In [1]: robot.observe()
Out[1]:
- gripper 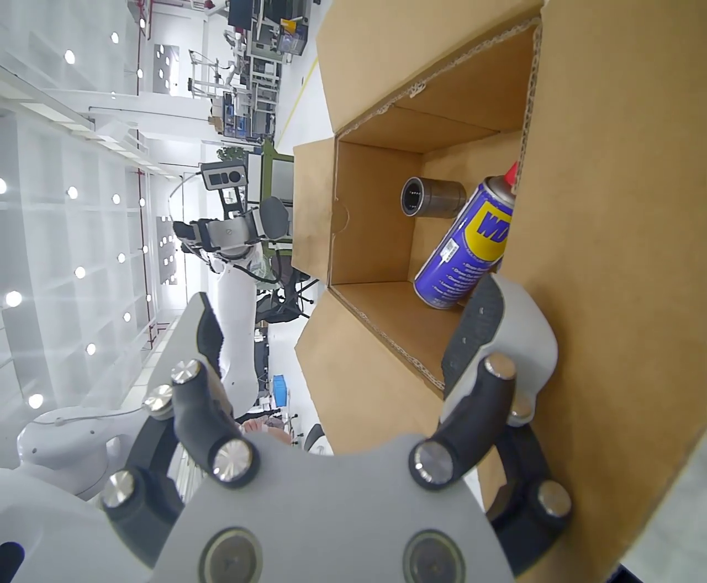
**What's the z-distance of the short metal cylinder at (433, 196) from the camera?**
The camera is 13.0 in from the short metal cylinder at (433, 196).

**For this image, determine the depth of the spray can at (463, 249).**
Somewhere near 11.1 in.

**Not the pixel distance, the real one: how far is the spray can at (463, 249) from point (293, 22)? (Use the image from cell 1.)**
Approximately 208.8 in.

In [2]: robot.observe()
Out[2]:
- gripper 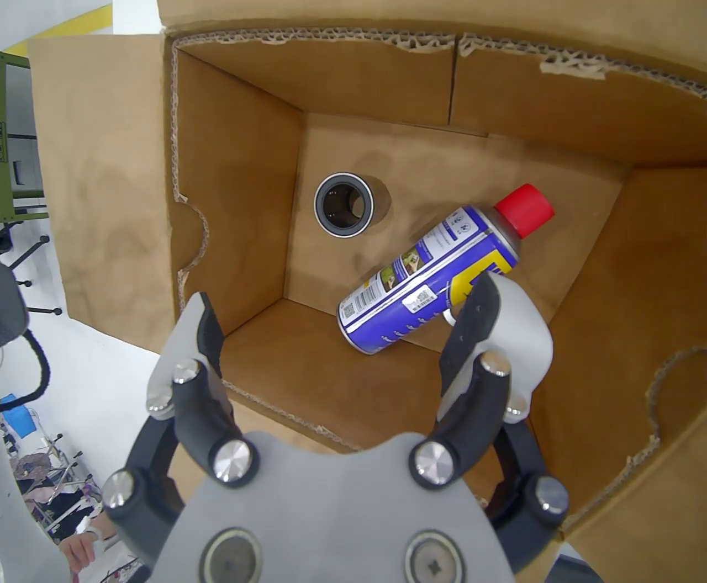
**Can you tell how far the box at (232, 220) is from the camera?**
Close to 8.6 in.

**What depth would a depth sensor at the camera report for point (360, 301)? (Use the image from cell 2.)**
I'd say 9.8 in.

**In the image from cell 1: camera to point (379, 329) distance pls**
Approximately 11.7 in.

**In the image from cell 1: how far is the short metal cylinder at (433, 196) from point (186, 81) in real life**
roughly 310.5 in

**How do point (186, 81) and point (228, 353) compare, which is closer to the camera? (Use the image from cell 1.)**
Pretty sure it's point (228, 353).

